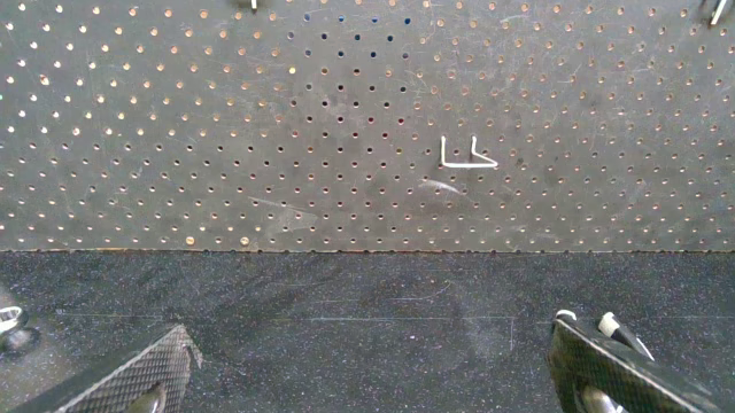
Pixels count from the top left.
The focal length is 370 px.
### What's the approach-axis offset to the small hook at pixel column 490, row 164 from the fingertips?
24.5cm forward.

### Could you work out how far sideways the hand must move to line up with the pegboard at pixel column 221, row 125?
13.2cm left, more or less.

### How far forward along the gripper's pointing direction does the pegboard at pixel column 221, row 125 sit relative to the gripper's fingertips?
I'd say 23.1cm.

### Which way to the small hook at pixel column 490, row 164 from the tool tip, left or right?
Confirmed: right.

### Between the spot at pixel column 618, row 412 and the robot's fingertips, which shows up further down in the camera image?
The spot at pixel column 618, row 412 is further down in the camera image.

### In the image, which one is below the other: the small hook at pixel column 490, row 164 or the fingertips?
In the image, the fingertips are below the small hook at pixel column 490, row 164.

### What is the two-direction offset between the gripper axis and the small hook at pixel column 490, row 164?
Move 9.9cm right and 3.8cm down.

